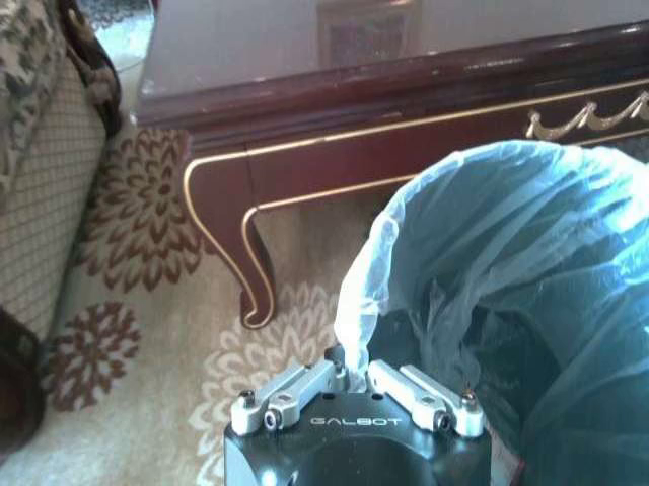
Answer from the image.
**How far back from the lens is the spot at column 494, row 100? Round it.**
21in

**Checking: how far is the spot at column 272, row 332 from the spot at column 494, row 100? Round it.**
24in

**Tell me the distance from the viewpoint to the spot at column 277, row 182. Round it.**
22in

